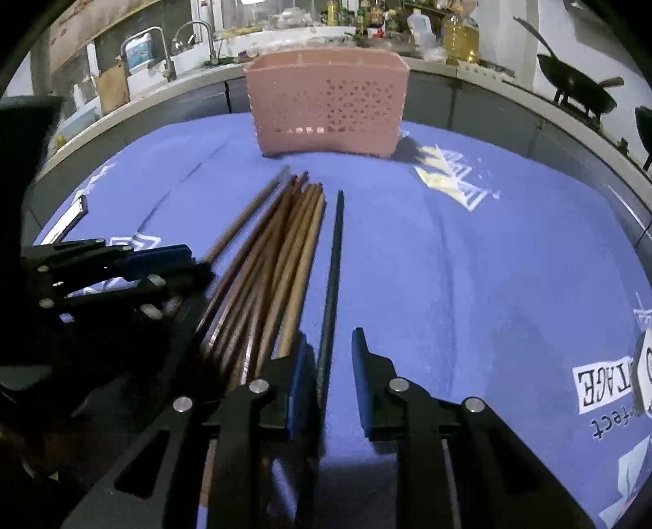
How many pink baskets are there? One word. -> One
How much more remote from the camera is the pink basket at (326, 101) than the black chopstick at (333, 260) in mm? -> ~39 mm
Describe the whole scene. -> Black gripper fingers reach over a table with a blue-purple covering, where a bundle of brown sticks lies beside a single black one. A pink perforated basket sits at the far edge of the table. Behind it is a kitchen counter with faucets, bottles and a dark pan.
Distance of the black chopstick at (333, 260) relative to the pink basket at (326, 101) in mm? -> ~165 mm
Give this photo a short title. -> Gripper Sorting Sticks in a Kitchen
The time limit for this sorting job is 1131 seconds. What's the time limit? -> The time limit is 1131 seconds.
